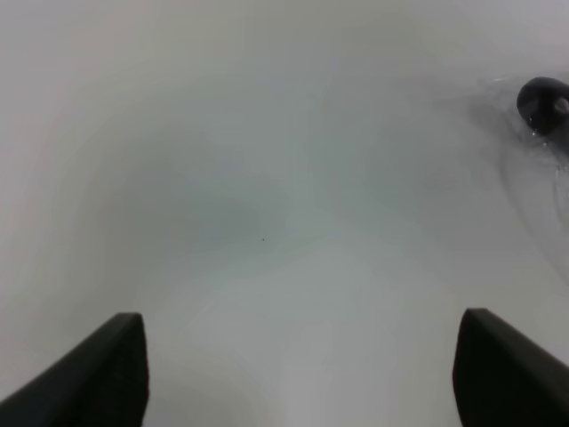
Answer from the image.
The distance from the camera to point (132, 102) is 44.6 cm.
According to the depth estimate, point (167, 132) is 43.0 cm from the camera.
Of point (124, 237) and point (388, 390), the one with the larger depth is point (124, 237).
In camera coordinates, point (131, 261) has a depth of 36.3 cm.
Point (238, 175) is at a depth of 40.9 cm.
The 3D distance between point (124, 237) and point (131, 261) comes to 2.0 cm.
